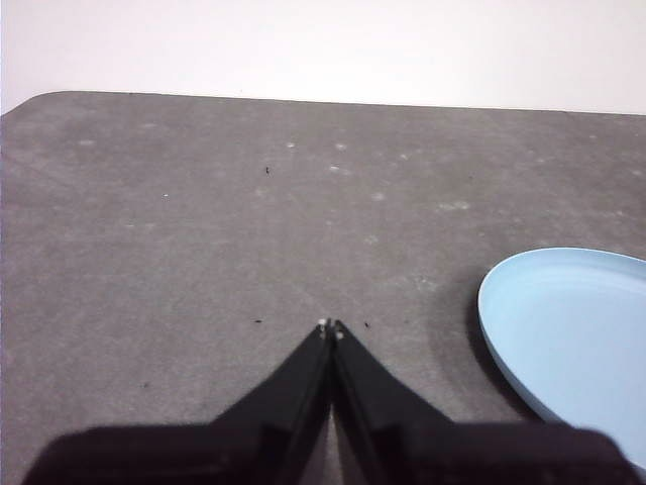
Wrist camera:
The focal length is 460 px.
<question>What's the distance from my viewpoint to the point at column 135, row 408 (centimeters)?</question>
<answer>The depth is 24.1 cm.</answer>
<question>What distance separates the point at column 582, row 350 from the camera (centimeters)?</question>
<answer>Estimated at 29.7 cm.</answer>
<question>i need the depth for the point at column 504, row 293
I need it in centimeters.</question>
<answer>Close to 32.7 cm.</answer>
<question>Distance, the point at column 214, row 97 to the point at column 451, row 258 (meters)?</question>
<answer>Straight line: 0.493 m.</answer>
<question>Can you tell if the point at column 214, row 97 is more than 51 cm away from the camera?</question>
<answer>Yep.</answer>
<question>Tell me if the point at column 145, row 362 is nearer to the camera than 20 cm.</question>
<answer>Nope.</answer>
